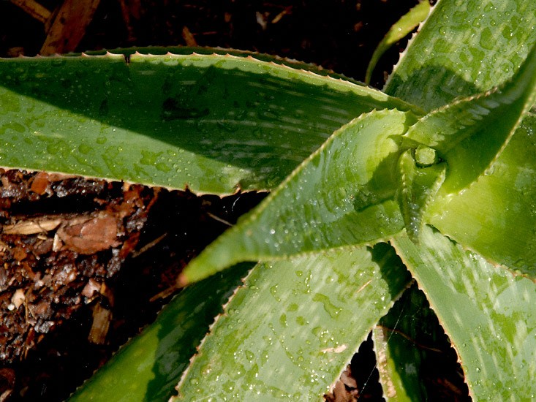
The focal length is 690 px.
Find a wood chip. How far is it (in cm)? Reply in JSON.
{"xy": [90, 234], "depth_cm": 47.5}
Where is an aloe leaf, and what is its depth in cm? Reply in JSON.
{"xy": [323, 200], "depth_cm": 31.0}
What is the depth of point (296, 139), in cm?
36.6
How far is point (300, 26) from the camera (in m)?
0.504
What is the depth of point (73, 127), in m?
0.356
